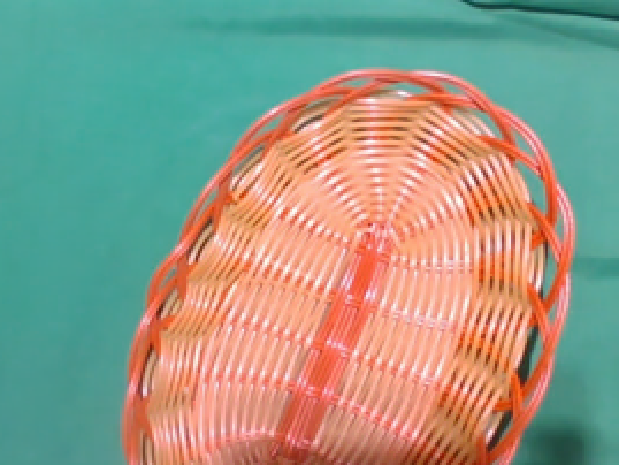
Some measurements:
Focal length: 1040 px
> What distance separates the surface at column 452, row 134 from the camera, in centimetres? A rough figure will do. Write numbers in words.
Forty-one centimetres.
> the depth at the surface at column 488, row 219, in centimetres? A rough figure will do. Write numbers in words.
Forty-two centimetres.
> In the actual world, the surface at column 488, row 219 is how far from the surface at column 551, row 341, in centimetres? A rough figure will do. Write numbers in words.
Five centimetres.
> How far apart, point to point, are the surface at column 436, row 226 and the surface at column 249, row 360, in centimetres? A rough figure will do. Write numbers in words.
Nine centimetres.
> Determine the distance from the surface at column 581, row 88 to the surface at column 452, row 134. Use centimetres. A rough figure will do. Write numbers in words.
Six centimetres.
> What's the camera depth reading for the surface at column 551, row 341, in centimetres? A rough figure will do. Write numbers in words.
Thirty-nine centimetres.
